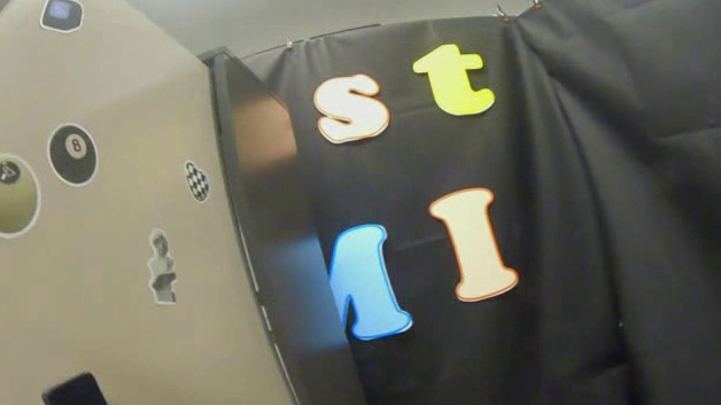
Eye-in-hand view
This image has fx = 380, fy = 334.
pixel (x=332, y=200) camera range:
88.6 centimeters
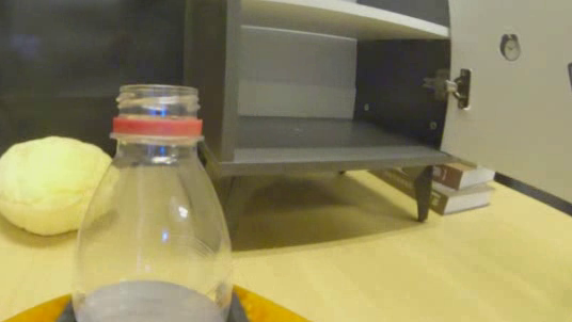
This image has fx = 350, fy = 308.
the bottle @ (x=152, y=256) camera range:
9.4 centimeters
